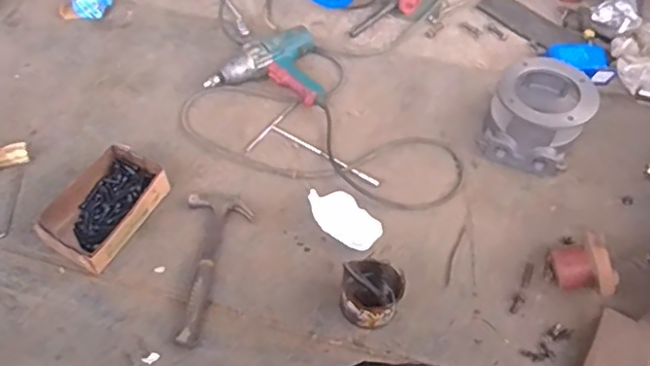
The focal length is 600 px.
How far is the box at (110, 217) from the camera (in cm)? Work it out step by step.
Edges: (144, 157), (61, 255)
Real size ≈ 24.2 cm
Apparent size = √((144 - 61)² + (255 - 157)²) = 128 px
Distance from the camera = focal length × real size / apparent size = 600 × 24.2 / 128 = 113.4 cm
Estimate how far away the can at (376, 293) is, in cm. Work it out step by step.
Edges: (372, 258), (372, 329)
Real size ≈ 12.1 cm
Apparent size = 329 - 258 = 71 px
Distance from the camera = focal length × real size / apparent size = 600 × 12.1 / 71 = 102.3 cm
